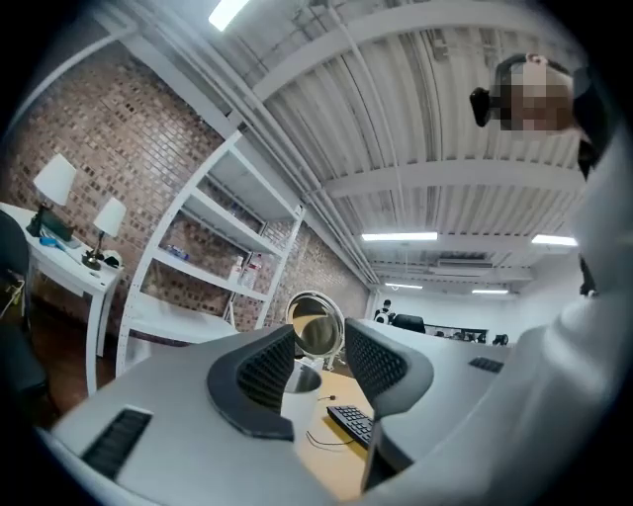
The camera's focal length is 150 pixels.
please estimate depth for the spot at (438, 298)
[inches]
162.2 inches

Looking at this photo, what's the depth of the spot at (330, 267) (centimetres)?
322.5 centimetres

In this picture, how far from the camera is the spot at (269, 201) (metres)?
1.316 metres

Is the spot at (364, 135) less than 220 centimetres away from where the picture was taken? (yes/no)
yes

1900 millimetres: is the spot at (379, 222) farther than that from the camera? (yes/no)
yes

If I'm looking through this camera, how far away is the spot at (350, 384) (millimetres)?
566 millimetres

